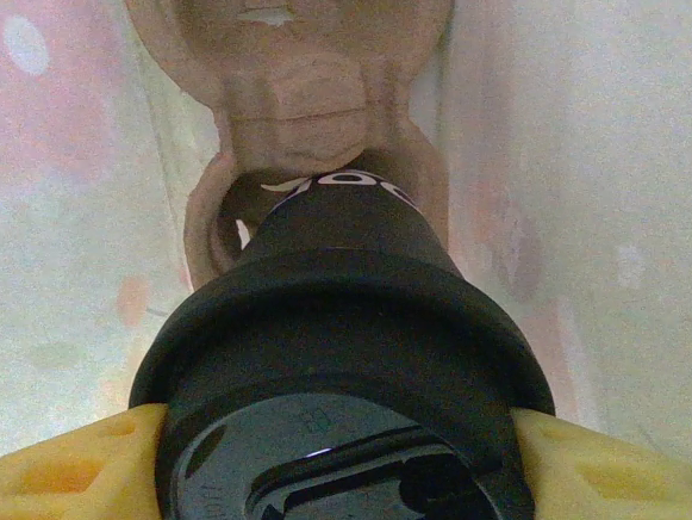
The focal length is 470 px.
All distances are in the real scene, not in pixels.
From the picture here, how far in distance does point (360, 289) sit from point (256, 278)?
1.7cm

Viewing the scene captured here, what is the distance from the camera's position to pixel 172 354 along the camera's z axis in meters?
0.08

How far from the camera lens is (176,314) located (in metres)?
0.08

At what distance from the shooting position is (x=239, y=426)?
7.1 centimetres

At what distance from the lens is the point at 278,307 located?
7.8 cm

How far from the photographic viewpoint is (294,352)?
71mm

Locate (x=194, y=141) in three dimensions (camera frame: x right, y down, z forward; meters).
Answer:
(-0.060, -0.047, 0.184)

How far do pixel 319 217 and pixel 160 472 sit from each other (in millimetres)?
63

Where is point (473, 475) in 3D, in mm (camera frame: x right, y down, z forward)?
(20, 34, 74)

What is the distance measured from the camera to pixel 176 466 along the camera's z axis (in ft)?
0.24

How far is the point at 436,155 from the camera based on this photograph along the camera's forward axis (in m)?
0.18

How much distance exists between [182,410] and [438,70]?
6.18 inches

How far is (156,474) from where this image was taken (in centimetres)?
8.3

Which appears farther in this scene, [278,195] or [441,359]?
[278,195]

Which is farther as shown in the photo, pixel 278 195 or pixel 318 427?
pixel 278 195

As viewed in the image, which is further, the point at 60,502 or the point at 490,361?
the point at 490,361

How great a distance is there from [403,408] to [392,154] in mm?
121
